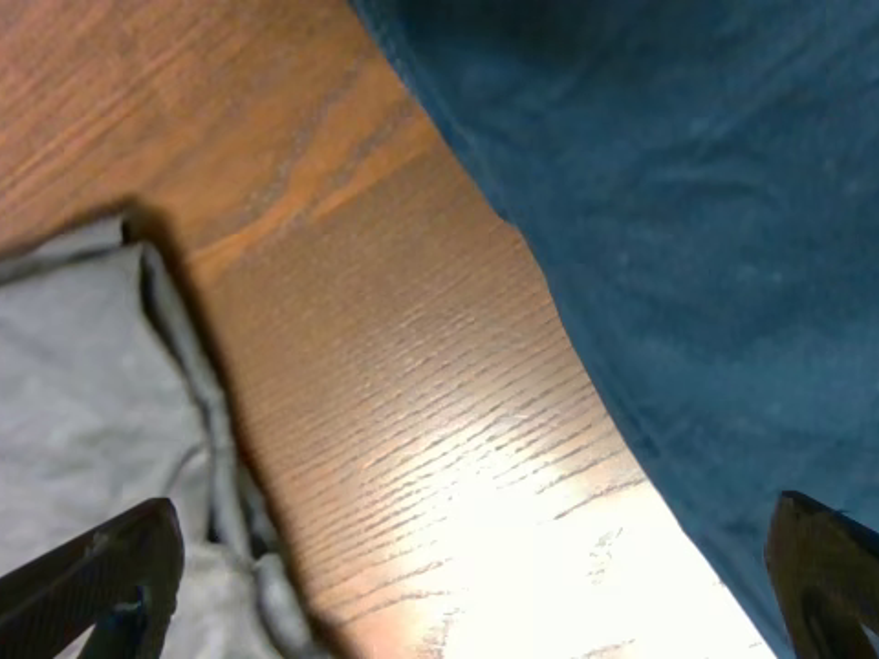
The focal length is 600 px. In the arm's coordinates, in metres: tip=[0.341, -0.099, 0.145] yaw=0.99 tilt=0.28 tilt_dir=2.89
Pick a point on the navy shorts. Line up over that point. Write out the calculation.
Navy shorts: pixel (768, 218)
Where the gripper would land: (505, 350)
Gap right in the picture: about 0.098 m
Gap up in the picture: about 0.055 m
Picture right, in the arm's axes = (cos(yaw), sin(yaw)) = (cos(0.99), sin(0.99)) = (0.549, 0.836)
Picture up, in the arm's axes = (-sin(yaw), cos(yaw)) = (-0.836, 0.549)
Move = gap right * picture right + gap up * picture up = 0.098 * (0.549, 0.836) + 0.055 * (-0.836, 0.549) = (0.008, 0.112) m
New position = tip + move = (0.341, -0.099) + (0.008, 0.112) = (0.349, 0.013) m
Distance to move = sqrt(0.008^2 + 0.112^2) = 0.112 m
Already lined up (within 0.02 m)? 0.112 >= 0.02, so no
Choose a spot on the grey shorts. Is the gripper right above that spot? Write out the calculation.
Grey shorts: pixel (15, 403)
Where the gripper would land: (505, 350)
Gap right in the picture: about -0.230 m
Gap up in the picture: about -0.032 m
Picture right, in the arm's axes = (cos(yaw), sin(yaw)) = (cos(0.99), sin(0.99)) = (0.549, 0.836)
Picture up, in the arm's axes = (-sin(yaw), cos(yaw)) = (-0.836, 0.549)
Move = gap right * picture right + gap up * picture up = -0.230 * (0.549, 0.836) + (-0.032) * (-0.836, 0.549) = (-0.100, -0.210) m
New position = tip + move = (0.341, -0.099) + (-0.100, -0.210) = (0.241, -0.309) m
Distance to move = sqrt((-0.100)^2 + (-0.210)^2) = 0.233 m
Lined up (within 0.02 m)? 0.233 >= 0.02, so no
